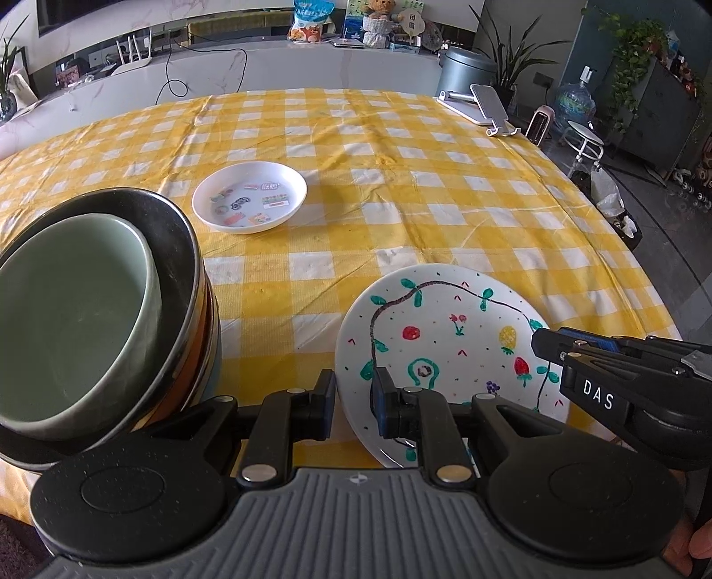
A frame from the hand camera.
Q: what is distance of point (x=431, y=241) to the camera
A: Maybe 0.265 m.
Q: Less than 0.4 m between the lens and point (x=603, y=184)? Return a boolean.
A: false
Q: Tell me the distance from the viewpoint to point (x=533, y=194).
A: 0.345 m.
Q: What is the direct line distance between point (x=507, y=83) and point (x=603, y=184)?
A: I'd say 1.147 m.
